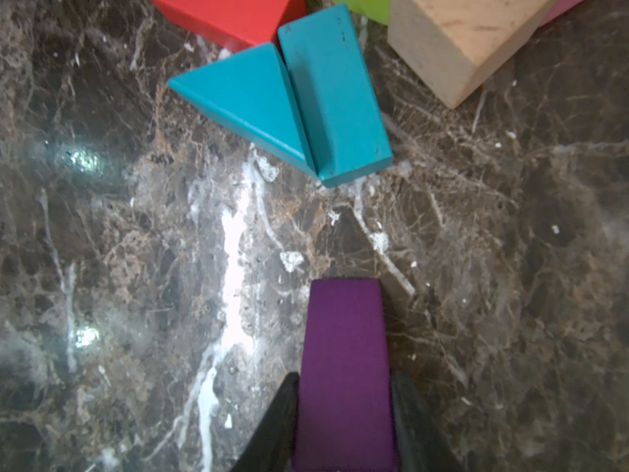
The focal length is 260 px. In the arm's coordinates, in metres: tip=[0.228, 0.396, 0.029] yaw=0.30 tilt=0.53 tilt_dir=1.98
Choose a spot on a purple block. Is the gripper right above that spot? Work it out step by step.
Purple block: pixel (344, 327)
Where the gripper would land: (347, 385)
Error right in the image ≈ -0.001 m
Error up in the image ≈ 0.020 m
Image right, in the arm's axes = (cos(yaw), sin(yaw)) = (cos(0.30), sin(0.30)) = (0.955, 0.296)
Image up, in the arm's axes = (-sin(yaw), cos(yaw)) = (-0.296, 0.955)
Move = error right × image right + error up × image up = -0.001 × (0.955, 0.296) + 0.020 × (-0.296, 0.955) = (-0.007, 0.019) m
Target = tip + move = (0.228, 0.396) + (-0.007, 0.019) = (0.221, 0.415) m
Length of the move = √((-0.007)² + 0.019²) = 0.02025 m
Lined up (within 0.02 m)? 0.02025 ≥ 0.02, so no
